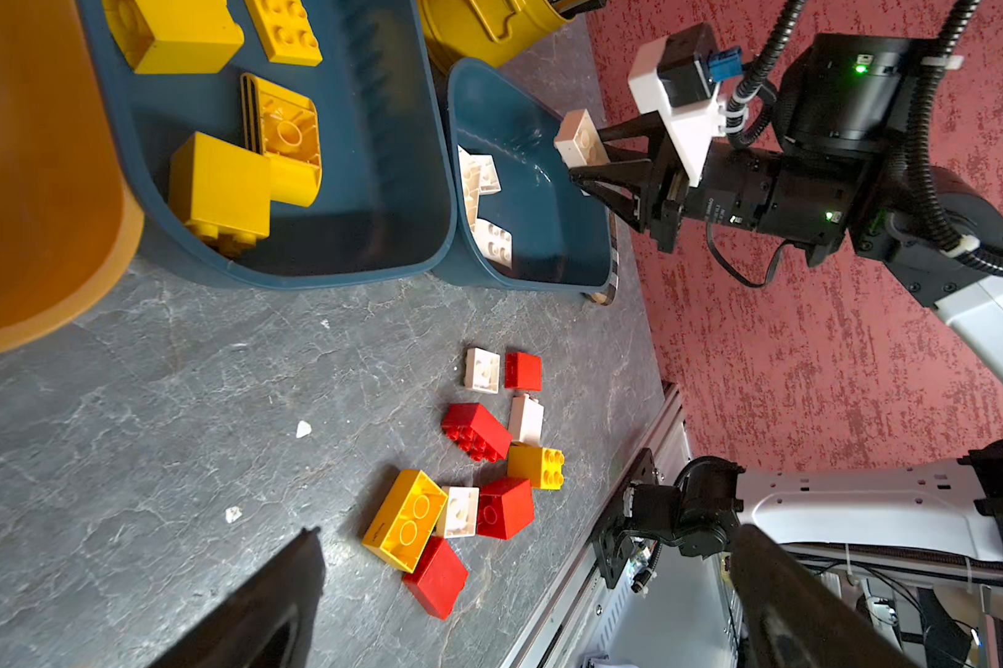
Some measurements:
The width of the yellow brick located at <411, 509> is 3.8 cm.
